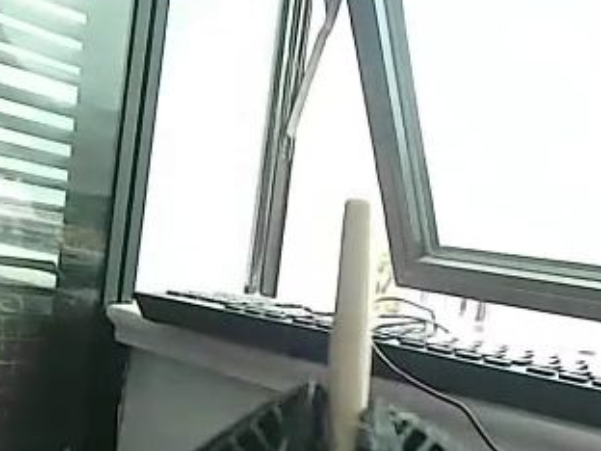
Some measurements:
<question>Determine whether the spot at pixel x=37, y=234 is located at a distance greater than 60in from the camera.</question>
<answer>no</answer>
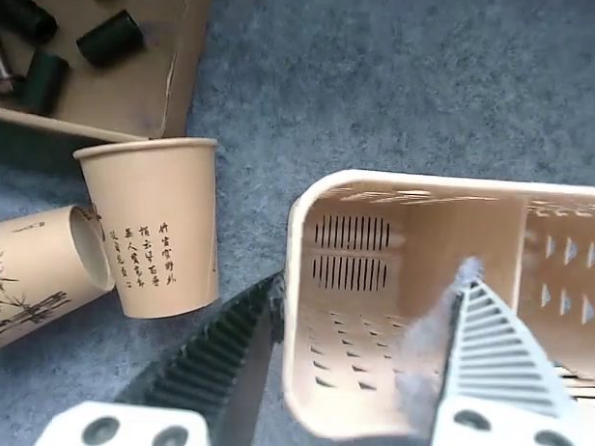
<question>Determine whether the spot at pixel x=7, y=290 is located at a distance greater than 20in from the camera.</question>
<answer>no</answer>
